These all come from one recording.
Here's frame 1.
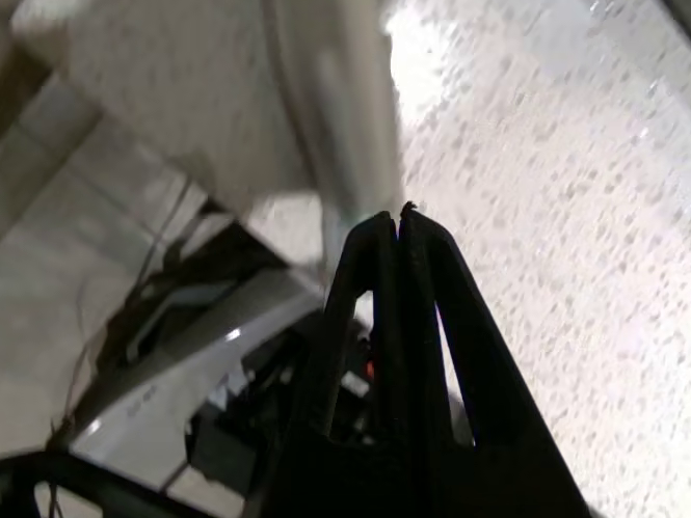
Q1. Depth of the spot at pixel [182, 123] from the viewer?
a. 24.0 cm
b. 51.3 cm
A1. a

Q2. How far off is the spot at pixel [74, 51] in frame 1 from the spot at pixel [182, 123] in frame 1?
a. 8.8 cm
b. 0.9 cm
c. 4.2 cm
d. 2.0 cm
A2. c

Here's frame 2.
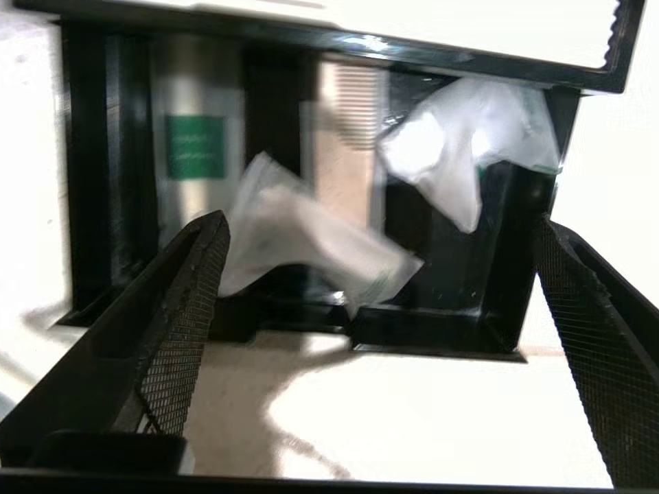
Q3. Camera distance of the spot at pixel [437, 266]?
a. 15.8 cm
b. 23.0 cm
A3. b

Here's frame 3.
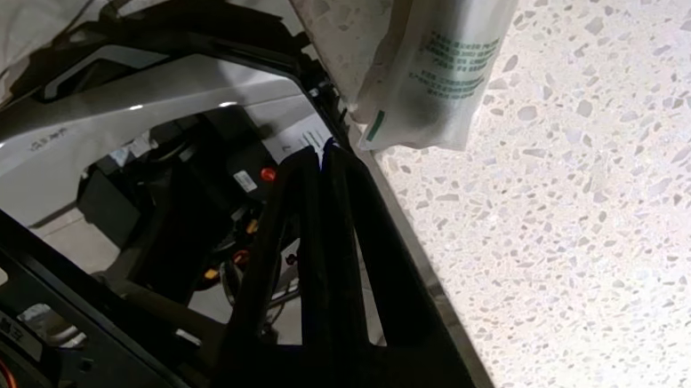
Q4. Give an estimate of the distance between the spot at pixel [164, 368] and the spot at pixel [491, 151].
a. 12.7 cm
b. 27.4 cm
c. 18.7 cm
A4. c

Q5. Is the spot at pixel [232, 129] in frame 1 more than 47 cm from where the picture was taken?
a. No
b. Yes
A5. a

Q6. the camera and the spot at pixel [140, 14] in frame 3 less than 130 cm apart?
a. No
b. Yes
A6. b

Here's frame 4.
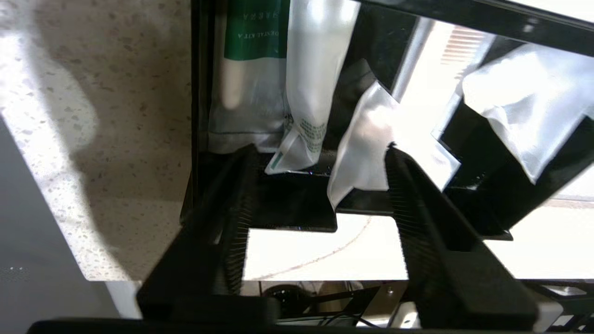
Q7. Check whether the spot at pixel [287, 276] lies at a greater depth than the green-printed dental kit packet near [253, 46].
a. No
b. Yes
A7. b

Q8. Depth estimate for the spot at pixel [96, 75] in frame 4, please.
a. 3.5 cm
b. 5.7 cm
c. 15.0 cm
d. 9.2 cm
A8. c

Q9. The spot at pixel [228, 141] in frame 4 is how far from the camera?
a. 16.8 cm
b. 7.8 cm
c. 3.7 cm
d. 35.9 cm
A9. a

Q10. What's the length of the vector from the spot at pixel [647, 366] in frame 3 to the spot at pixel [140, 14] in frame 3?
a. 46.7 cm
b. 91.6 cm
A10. b

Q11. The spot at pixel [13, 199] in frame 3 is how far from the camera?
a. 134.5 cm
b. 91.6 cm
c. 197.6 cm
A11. b

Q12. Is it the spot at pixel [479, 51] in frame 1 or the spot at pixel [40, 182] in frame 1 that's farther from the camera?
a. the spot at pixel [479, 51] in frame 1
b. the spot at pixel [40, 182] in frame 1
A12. b

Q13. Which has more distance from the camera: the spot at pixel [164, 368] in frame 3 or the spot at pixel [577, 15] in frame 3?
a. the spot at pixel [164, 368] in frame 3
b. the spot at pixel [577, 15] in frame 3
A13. a

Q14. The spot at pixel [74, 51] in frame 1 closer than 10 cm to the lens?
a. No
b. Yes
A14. a

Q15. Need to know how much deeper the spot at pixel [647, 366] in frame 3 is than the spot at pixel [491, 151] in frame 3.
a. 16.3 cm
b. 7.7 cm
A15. b

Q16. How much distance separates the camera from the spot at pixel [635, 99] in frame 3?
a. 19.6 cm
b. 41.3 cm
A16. a

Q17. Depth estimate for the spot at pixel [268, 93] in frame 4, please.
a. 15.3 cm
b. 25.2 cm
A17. a

